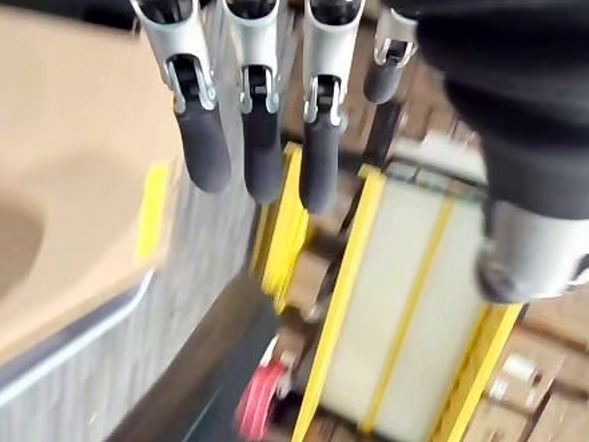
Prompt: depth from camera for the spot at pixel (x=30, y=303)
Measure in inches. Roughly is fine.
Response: About 14 inches.

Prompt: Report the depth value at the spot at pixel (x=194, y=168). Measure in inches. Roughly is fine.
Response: About 6 inches.

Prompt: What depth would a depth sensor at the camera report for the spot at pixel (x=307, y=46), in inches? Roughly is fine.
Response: About 6 inches.

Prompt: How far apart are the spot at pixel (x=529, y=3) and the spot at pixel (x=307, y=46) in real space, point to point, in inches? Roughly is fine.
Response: About 4 inches.

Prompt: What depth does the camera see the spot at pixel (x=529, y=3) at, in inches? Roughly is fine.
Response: About 2 inches.

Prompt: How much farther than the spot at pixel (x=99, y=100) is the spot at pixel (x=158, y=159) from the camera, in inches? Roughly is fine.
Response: About 4 inches.

